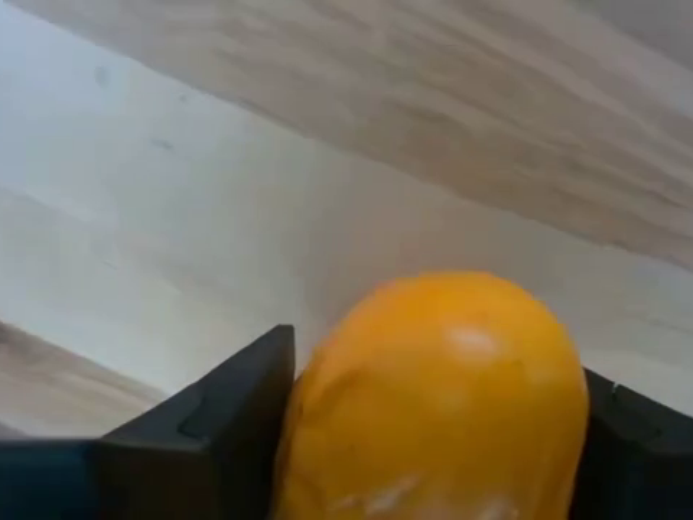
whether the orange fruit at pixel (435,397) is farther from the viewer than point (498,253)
no
